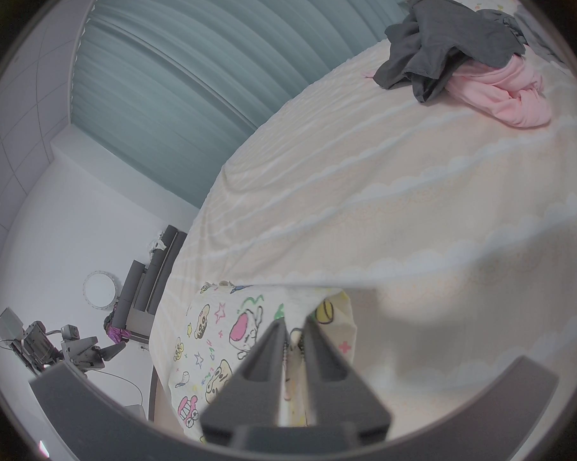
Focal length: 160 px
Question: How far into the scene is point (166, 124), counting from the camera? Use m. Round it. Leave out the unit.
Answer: 1.23

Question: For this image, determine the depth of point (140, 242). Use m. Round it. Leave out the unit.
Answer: 1.73

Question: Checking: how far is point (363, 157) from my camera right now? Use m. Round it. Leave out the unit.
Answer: 0.19

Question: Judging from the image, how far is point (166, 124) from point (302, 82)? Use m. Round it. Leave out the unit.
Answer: 1.34

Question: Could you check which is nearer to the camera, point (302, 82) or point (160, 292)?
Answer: point (302, 82)

